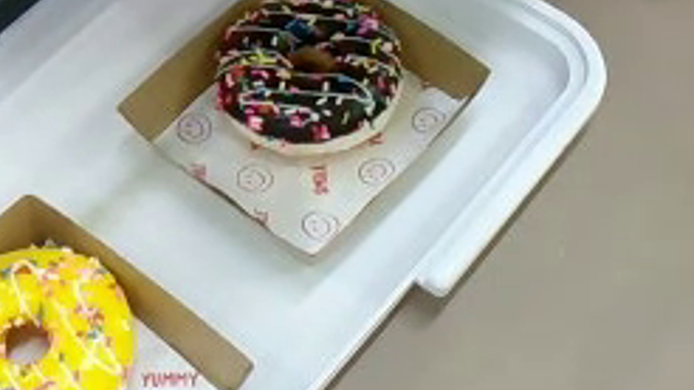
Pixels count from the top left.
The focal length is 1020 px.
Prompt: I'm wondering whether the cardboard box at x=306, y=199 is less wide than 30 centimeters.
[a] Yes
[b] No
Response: a

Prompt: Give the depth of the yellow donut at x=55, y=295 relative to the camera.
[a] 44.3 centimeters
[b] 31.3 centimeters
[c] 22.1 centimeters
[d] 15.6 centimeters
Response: a

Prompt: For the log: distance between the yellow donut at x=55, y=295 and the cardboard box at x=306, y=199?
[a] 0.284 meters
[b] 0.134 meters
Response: b

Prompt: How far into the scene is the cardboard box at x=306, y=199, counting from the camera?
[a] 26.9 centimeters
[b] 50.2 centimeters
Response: b

